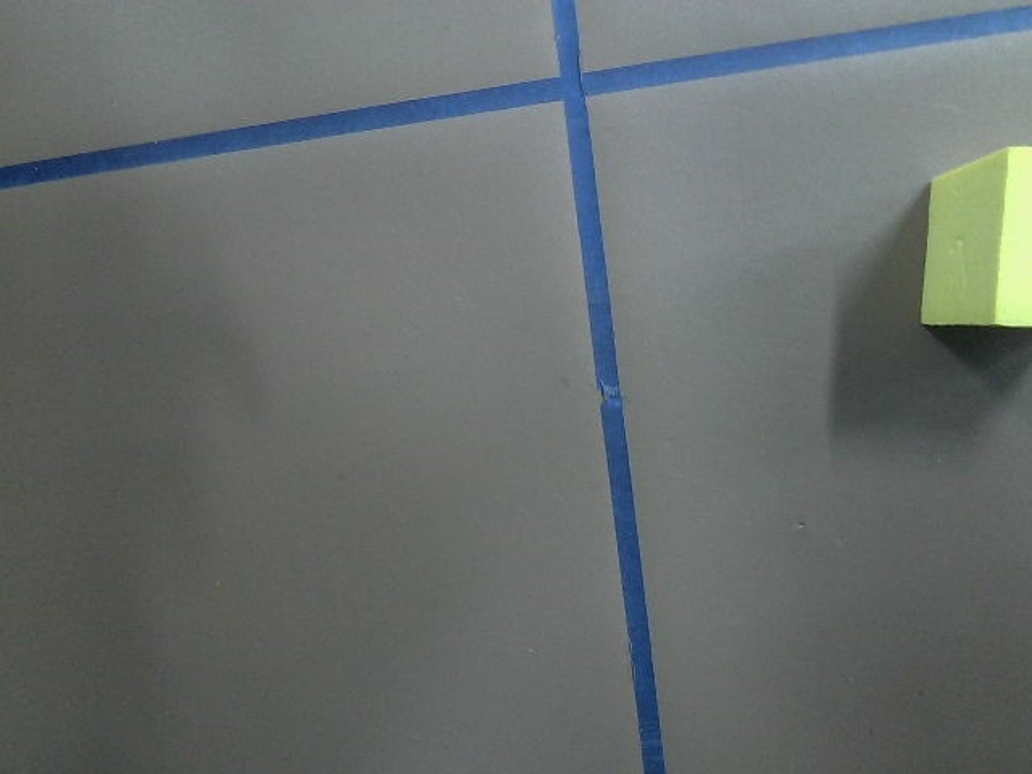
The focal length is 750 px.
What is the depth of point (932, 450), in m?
0.33
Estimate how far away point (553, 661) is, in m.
0.35
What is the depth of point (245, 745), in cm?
36.4
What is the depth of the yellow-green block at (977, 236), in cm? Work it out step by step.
Actual span ≈ 6.2 cm
Edge pixels: (977, 162), (977, 324)
Apparent span = 324 - 162 = 162 px
Depth = focal length × actual span / apparent span = 750 × 6.2 / 162 = 28.7 cm
